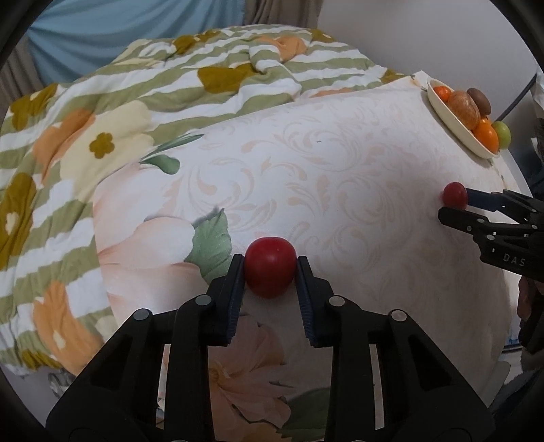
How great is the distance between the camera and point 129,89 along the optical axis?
45.9 cm

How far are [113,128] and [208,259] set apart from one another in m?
0.470

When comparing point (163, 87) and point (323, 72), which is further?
point (323, 72)

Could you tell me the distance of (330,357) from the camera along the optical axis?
10.4 centimetres

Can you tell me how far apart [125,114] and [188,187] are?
432 millimetres

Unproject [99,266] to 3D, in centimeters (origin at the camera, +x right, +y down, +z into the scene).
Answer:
(-12.8, 4.4, 11.3)

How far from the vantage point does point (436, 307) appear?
0.388ft

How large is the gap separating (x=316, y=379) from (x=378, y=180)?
0.165 meters

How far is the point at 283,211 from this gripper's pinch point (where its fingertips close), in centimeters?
3.7

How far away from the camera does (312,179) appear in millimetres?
161

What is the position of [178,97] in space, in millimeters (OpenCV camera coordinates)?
(-235, -283, 444)

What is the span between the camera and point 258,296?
120 millimetres

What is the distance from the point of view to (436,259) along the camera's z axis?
13.8 cm

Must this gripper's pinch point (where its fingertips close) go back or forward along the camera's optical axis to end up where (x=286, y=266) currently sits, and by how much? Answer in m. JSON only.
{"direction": "back", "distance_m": 0.026}

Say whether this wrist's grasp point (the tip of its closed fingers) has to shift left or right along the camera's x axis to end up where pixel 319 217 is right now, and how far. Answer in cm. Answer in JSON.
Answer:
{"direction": "right", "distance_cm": 3.5}

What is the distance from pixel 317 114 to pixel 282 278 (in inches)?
6.65

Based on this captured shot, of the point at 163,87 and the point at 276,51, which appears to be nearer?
the point at 163,87

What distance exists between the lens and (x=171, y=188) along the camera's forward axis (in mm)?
148

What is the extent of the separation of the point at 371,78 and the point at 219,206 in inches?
26.24

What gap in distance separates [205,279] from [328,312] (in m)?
0.081

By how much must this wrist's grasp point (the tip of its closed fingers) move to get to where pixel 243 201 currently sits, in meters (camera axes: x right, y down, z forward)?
(-0.019, -0.040, 0.017)

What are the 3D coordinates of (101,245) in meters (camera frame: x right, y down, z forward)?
(-0.128, 0.029, 0.118)

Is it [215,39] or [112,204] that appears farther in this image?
[215,39]

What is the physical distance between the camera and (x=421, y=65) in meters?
0.605

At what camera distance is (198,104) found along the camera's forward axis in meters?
0.463

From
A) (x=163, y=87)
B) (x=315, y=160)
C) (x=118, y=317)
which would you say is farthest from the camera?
(x=163, y=87)

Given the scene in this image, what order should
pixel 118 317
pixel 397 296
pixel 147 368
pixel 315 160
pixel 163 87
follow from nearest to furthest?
pixel 147 368 → pixel 118 317 → pixel 397 296 → pixel 315 160 → pixel 163 87
